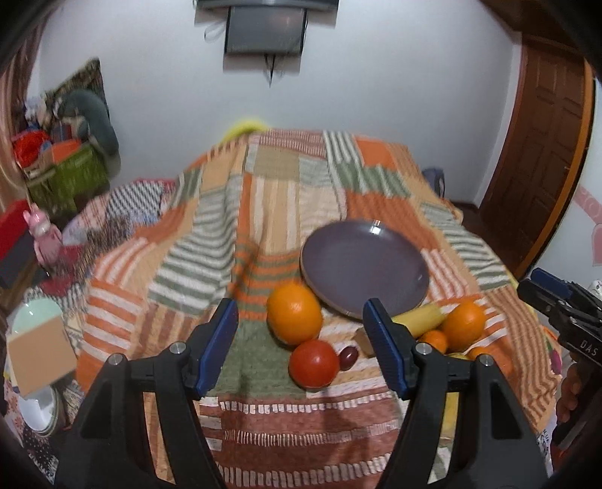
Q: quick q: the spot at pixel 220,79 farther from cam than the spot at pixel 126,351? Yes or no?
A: yes
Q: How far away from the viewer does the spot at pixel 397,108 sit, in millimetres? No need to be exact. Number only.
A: 1204
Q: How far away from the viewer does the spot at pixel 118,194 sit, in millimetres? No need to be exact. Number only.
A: 616
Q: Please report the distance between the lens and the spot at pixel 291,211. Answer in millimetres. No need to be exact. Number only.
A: 427
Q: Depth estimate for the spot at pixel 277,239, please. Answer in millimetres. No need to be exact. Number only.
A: 375
